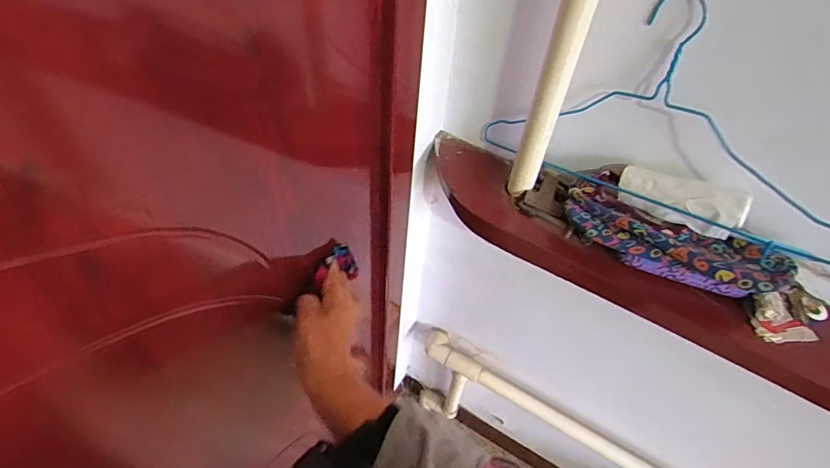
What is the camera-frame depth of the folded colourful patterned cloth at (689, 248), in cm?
54.8
